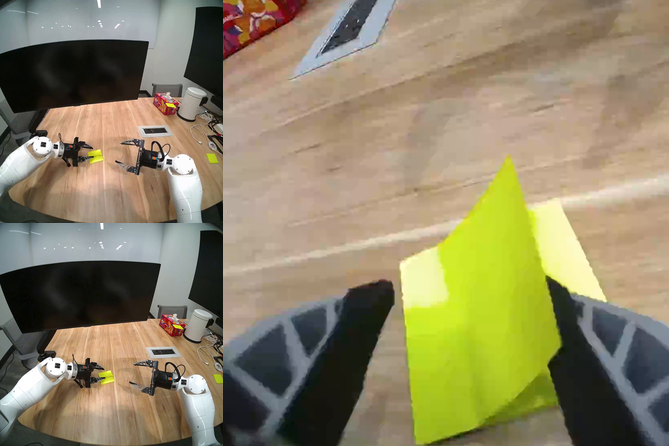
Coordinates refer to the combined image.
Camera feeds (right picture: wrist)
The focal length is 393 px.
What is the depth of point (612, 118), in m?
0.196
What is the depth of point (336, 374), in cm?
8.6
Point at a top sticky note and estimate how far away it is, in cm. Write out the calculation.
Pixel: (484, 306)
Endpoints: (410, 401), (575, 237)
Apparent span = √((575 - 410)² + (401 - 237)²) = 233 px
Actual span ≈ 8.6 cm
Distance = focal length · actual span / apparent span = 393 · 8.6 / 233 = 14.5 cm
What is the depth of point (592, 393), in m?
0.074
